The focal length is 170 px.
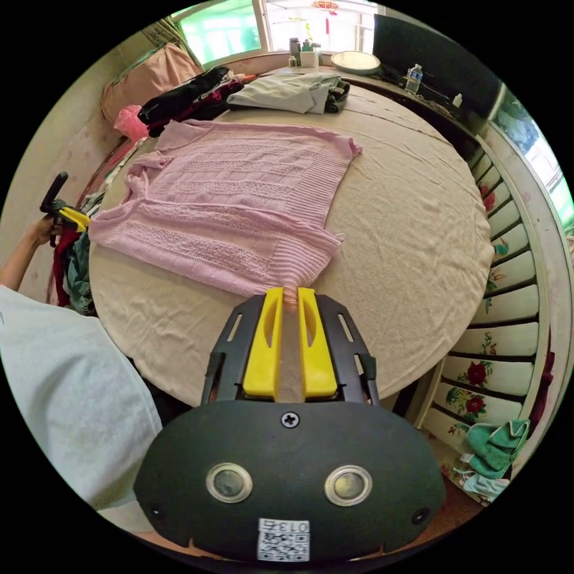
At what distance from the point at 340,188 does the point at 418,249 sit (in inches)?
6.03

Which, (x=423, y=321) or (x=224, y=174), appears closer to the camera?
(x=423, y=321)

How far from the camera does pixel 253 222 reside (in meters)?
0.213

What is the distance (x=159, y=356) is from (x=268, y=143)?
42.6 cm

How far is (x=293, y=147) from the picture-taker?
247 millimetres

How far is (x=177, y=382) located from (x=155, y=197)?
352 mm

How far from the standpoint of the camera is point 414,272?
195 mm

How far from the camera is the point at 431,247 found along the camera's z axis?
0.200m

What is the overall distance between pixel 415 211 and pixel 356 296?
0.191m

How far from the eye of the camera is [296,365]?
0.604 feet

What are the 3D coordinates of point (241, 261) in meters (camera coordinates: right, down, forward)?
(-0.058, -0.037, 0.203)

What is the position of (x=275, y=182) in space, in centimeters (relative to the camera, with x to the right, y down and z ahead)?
(-1.9, -17.0, 22.8)

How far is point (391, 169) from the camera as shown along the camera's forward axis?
23.4cm

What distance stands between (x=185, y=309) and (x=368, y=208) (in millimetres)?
303

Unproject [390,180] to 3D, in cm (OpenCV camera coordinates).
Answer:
(18.3, -19.8, 22.8)

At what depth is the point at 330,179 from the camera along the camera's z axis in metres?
0.228

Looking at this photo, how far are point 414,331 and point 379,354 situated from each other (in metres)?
0.058

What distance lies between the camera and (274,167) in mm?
236

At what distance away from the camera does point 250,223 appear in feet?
0.700
